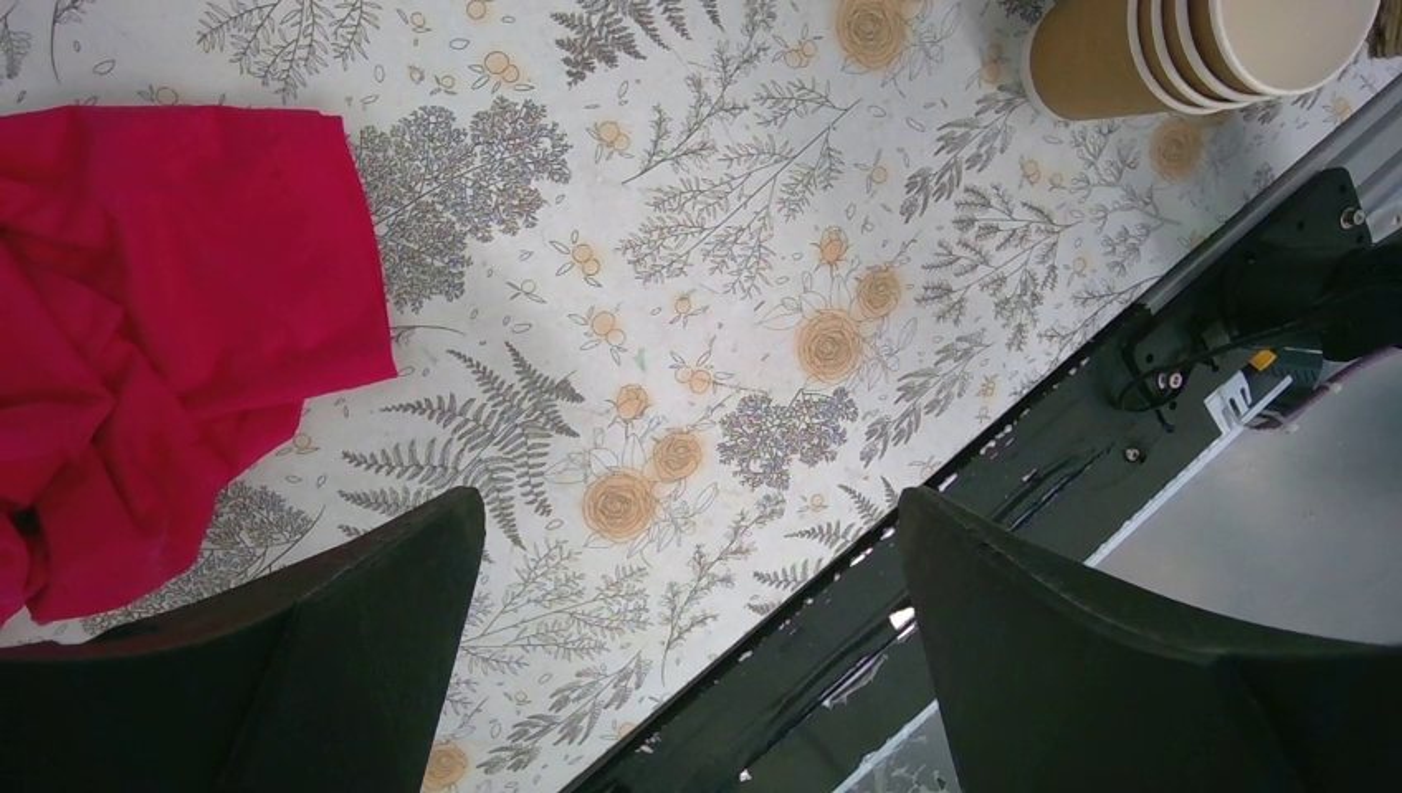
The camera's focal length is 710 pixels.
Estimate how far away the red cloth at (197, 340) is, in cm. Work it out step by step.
Actual size ≈ 19.4 cm
Endpoints: (197, 108), (197, 552)
Size in pixels = 552 − 108 = 444 px
Distance = focal length × actual size ÷ size in pixels = 710 × 19.4 ÷ 444 = 31.0 cm
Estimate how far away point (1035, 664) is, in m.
0.090
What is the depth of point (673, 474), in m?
0.393
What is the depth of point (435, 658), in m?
0.121
